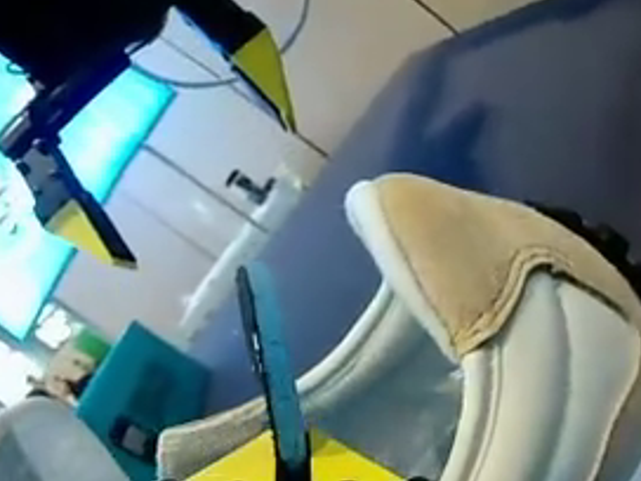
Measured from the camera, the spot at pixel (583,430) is 84 mm away.
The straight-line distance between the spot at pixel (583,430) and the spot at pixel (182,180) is 2269 mm.
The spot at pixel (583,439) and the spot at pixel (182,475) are 114 mm apart.
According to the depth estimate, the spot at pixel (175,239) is 2313 mm from the camera.
